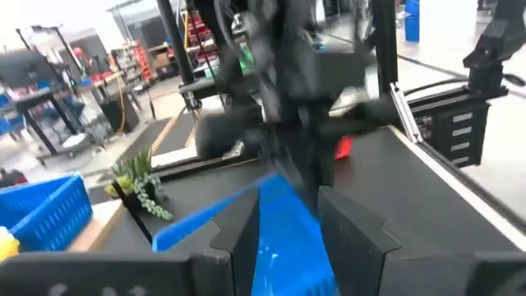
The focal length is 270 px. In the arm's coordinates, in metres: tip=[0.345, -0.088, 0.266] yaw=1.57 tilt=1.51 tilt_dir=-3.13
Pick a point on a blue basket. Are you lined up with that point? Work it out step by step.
Blue basket: pixel (46, 212)
Spot straight below the gripper: below the picture
Offset right in the picture ≈ -0.274 m
Offset up in the picture ≈ 0.147 m
Picture right, in the arm's axes = (cos(yaw), sin(yaw)) = (cos(1.57), sin(1.57)) = (0.001, 1.000)
Picture up, in the arm's axes = (-sin(yaw), cos(yaw)) = (-1.000, 0.001)
Move = offset right · picture right + offset up · picture up = -0.274 · (0.001, 1.000) + 0.147 · (-1.000, 0.001) = (-0.147, -0.274) m
Target = tip + move = (0.345, -0.088) + (-0.147, -0.274) = (0.198, -0.362) m
Length of the move = √((-0.147)² + (-0.274)²) = 0.311 m
Lined up (within 0.02 m)? 0.311 ≥ 0.02, so no
